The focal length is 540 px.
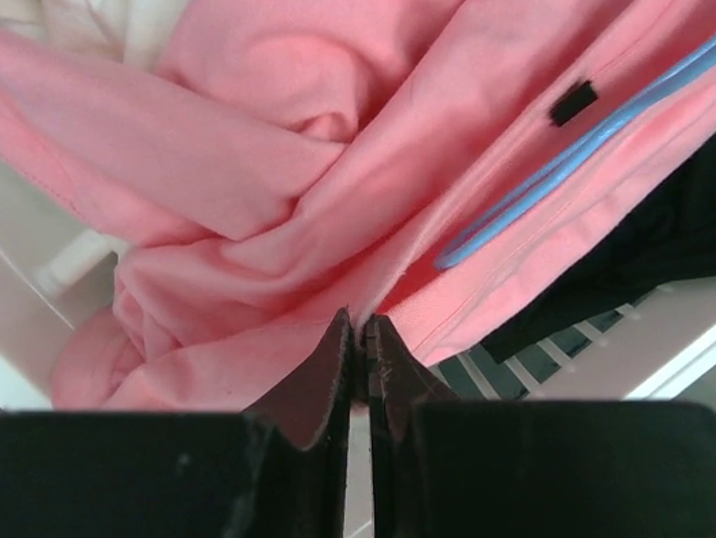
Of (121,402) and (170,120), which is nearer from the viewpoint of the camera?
(170,120)

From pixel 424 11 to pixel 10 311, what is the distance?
184 mm

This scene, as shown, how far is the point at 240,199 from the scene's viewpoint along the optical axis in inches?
6.08

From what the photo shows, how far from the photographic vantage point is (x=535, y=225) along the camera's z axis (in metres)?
0.184

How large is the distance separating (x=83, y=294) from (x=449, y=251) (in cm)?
16.2

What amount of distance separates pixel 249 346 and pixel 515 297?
11.9 centimetres

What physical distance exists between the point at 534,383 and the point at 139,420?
259mm

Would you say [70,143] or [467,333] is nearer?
[70,143]

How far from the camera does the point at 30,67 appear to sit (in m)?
0.134

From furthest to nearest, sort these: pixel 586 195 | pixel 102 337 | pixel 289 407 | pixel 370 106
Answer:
pixel 102 337
pixel 586 195
pixel 370 106
pixel 289 407

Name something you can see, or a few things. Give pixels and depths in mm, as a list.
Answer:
- small dark label (572, 102): 169 mm

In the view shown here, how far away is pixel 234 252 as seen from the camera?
0.170 meters

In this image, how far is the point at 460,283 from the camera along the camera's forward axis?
18.4cm

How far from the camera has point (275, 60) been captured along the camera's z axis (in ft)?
0.472

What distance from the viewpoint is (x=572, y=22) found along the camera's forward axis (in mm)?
163

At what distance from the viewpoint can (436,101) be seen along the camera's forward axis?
0.515 ft

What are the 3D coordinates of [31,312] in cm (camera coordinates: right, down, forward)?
(-12.8, 1.7, 21.3)

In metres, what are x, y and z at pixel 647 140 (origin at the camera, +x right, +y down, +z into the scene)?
(0.101, -0.045, 0.181)
